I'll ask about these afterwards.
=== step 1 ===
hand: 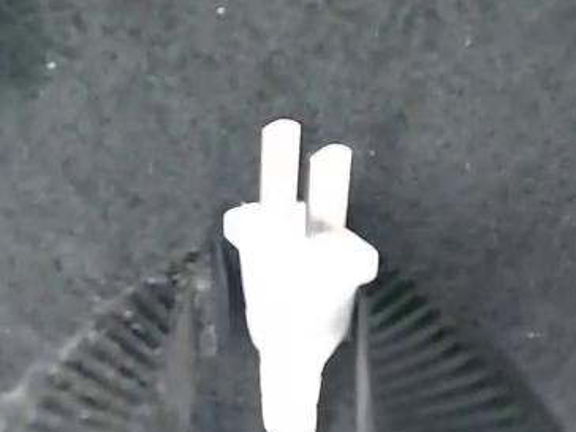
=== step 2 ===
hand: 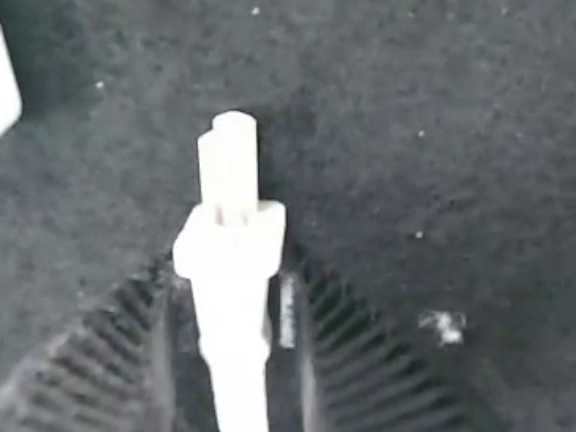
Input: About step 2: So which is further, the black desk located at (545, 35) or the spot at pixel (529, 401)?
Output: the spot at pixel (529, 401)
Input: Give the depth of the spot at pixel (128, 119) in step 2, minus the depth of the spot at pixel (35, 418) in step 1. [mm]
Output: 22 mm
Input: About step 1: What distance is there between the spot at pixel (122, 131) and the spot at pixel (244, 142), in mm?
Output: roughly 18 mm
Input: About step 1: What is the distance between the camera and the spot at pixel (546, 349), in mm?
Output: roughly 126 mm
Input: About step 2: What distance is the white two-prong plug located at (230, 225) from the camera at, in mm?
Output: roughly 109 mm
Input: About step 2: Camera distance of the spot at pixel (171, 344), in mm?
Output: roughly 108 mm
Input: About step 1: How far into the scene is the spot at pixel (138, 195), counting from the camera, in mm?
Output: roughly 112 mm
